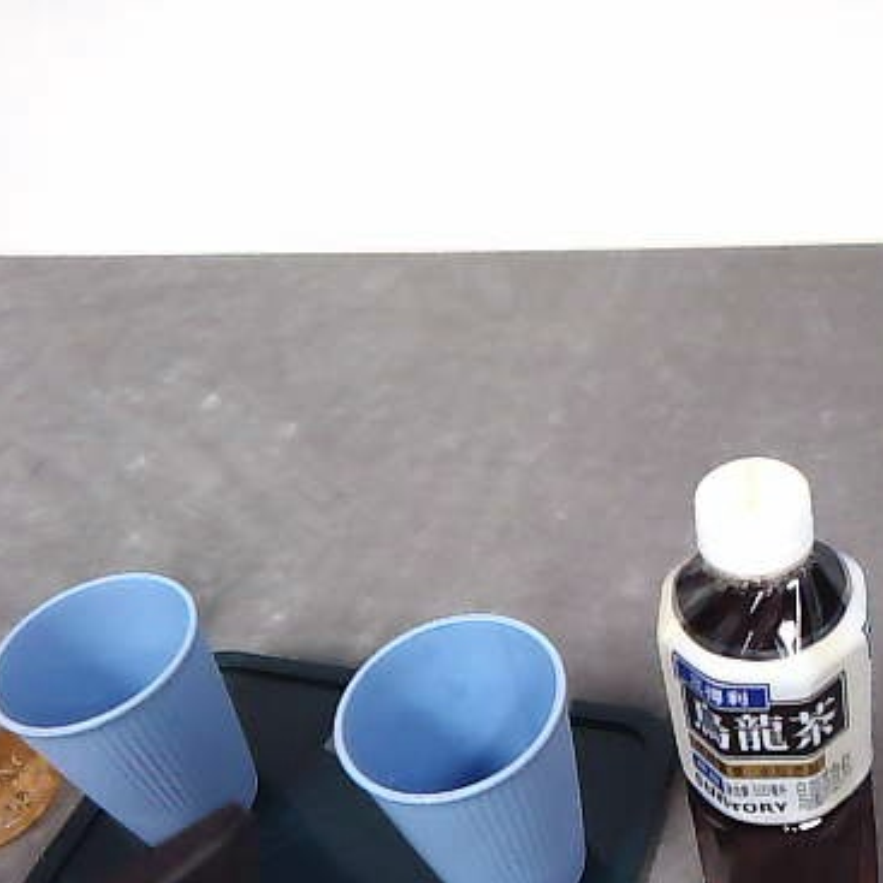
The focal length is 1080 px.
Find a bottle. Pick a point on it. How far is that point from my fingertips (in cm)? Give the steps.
Where the fingertips would meet: at (595, 834), depth: about 12.3 cm
Bottle: at (763, 614), depth: about 28.7 cm
Ahead = object depth - fingertip depth = 28.7 - 12.3 = 16.4 cm
Right of the fingertips: about 4.6 cm
Down from the fingertips: about -1.9 cm
Total distance = sqrt(ahead^2 + right^2 + down^2) = sqrt(16.4^2 + 4.6^2 + (-1.9)^2) = 17.1 cm
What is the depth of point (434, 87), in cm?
73.6
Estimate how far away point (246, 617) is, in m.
0.580
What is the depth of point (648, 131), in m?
0.721
